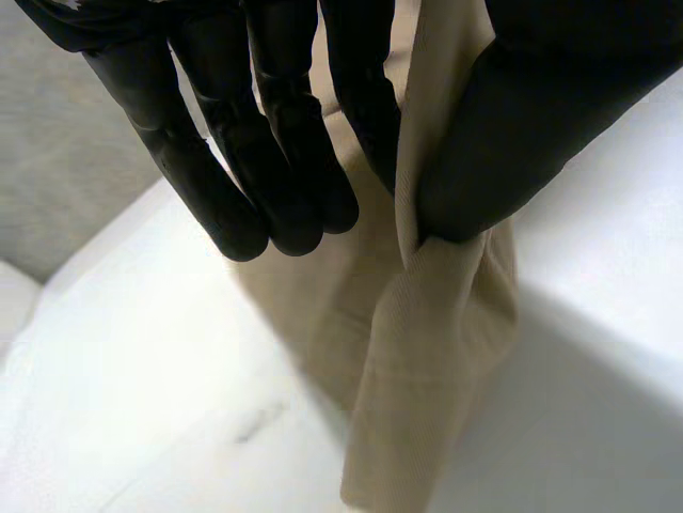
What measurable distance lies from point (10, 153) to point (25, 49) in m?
0.136

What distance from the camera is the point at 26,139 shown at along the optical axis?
567 mm

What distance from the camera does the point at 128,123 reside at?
2.009 ft

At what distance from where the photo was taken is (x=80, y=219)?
631 mm

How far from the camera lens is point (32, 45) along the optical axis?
1.747 feet

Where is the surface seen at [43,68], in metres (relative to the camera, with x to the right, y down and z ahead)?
(-0.394, -0.251, 0.546)

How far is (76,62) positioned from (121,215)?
0.214 metres

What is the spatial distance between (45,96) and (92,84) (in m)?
0.060

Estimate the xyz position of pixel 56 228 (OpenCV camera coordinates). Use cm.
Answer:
(-42.9, -4.8, 62.2)

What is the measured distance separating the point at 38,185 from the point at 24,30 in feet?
0.648

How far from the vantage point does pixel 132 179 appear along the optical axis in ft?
2.103

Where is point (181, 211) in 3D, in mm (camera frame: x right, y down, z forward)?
(-183, -56, 477)

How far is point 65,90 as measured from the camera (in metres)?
0.564

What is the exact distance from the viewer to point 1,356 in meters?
0.456

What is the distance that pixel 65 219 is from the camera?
62.3 cm

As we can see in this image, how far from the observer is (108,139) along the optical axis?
0.608m
